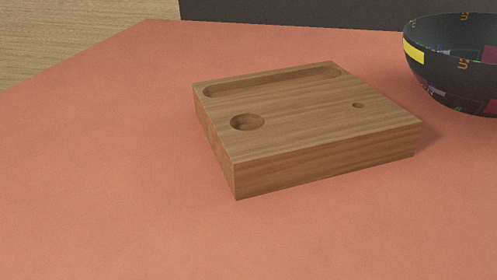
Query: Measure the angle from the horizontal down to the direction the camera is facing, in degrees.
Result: Approximately 33°
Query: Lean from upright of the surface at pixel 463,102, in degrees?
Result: Approximately 39°
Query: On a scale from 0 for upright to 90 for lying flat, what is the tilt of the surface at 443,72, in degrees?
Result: Approximately 17°
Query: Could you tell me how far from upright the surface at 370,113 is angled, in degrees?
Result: Approximately 90°
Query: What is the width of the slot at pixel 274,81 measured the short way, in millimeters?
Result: Approximately 33 millimeters
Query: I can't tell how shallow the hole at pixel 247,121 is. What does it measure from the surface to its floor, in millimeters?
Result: Approximately 10 millimeters
